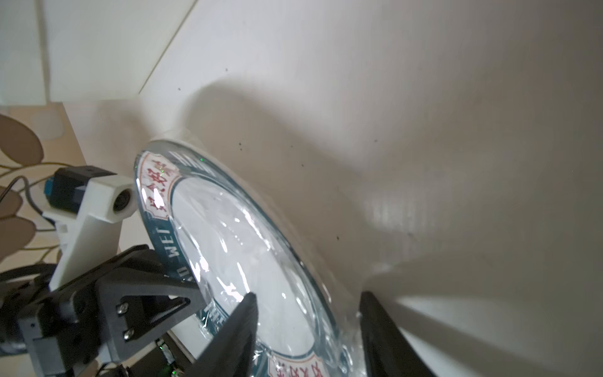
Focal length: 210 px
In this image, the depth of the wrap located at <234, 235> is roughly 12 cm.
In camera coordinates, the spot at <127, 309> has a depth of 18 cm.
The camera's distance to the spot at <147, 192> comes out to 15 cm.
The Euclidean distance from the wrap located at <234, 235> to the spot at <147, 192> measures 7 cm.
